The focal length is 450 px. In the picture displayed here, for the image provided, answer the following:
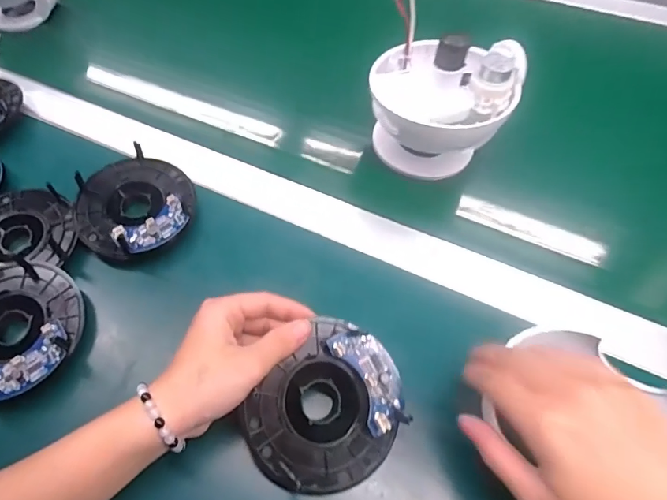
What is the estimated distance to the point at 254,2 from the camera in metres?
0.95

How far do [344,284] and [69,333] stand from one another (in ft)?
0.71

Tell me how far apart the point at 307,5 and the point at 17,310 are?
3.125 ft

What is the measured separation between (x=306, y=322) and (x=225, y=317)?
0.05 metres

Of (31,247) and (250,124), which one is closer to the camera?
(31,247)

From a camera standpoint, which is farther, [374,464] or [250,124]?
[250,124]

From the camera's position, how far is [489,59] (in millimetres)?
375

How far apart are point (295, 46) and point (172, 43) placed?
0.981 ft

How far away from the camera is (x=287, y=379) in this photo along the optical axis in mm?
294

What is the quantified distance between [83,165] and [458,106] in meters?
0.41

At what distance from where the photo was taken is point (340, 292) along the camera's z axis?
0.38 meters

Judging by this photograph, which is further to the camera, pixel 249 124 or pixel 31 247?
pixel 249 124

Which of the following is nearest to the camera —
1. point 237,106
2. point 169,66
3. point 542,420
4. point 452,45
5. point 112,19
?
point 542,420

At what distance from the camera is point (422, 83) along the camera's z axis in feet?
1.28

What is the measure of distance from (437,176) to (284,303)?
212mm

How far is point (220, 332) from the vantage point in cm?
27.2

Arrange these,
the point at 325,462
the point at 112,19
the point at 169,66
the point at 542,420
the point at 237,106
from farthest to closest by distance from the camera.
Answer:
the point at 237,106 → the point at 169,66 → the point at 112,19 → the point at 325,462 → the point at 542,420

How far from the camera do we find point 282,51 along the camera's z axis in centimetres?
104.6

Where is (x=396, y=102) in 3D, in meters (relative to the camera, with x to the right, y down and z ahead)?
(0.049, -0.124, 0.384)

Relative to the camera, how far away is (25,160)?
43.0 cm

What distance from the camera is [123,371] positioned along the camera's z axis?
313 millimetres

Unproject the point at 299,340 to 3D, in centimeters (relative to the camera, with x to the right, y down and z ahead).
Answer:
(-2.4, 5.6, 29.0)

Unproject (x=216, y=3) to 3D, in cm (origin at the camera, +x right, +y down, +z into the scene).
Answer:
(-25.2, -52.6, 90.2)
